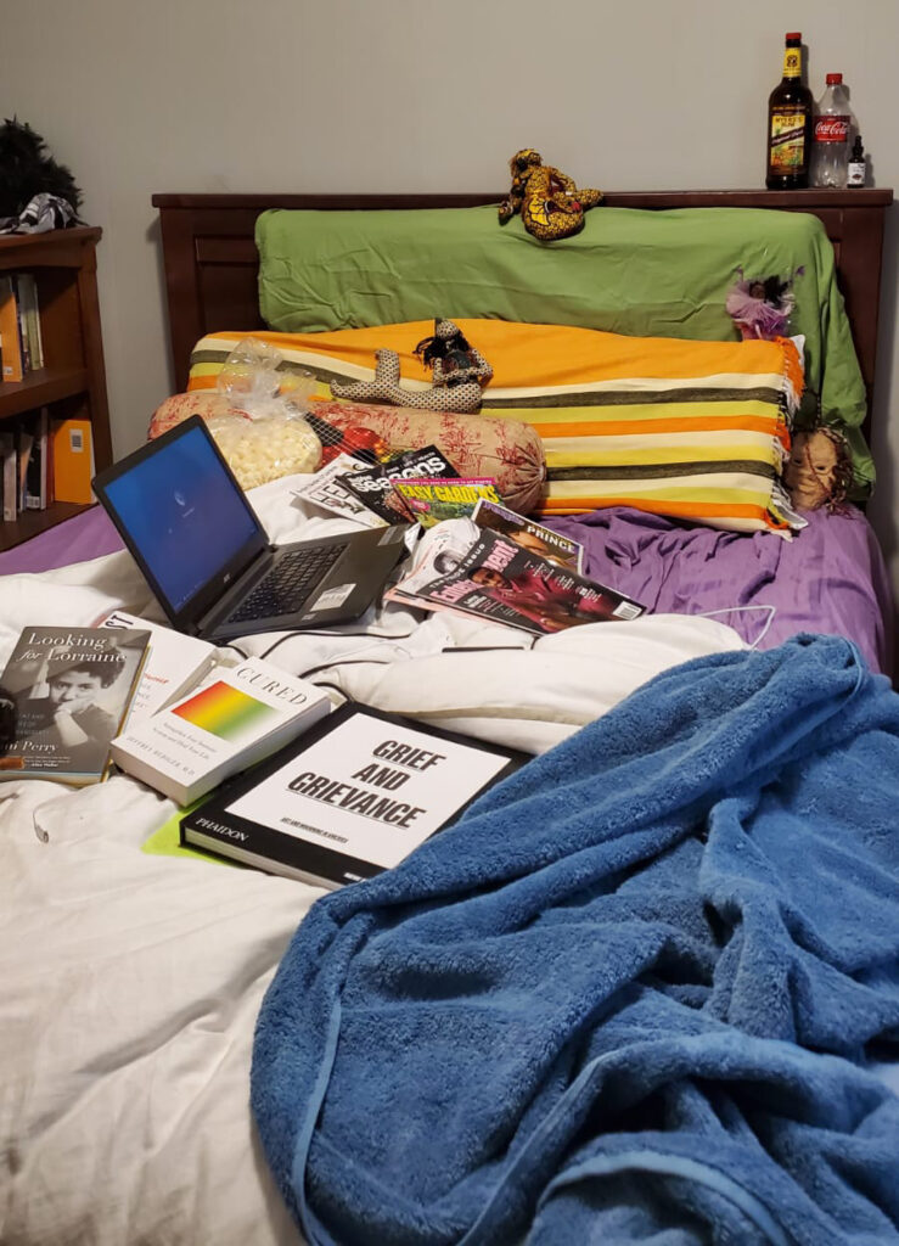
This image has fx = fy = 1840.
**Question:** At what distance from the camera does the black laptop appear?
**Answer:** 2.43 meters.

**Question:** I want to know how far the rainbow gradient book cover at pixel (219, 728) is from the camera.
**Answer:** 1.92 meters.

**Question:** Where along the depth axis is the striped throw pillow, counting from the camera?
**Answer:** 2.88 meters.

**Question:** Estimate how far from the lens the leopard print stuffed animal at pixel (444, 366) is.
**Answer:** 2.95 meters.

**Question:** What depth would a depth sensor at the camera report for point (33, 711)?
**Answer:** 1.99 meters.

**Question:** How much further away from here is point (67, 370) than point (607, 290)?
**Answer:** 0.55 meters.

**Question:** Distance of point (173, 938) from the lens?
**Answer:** 1.65 meters.

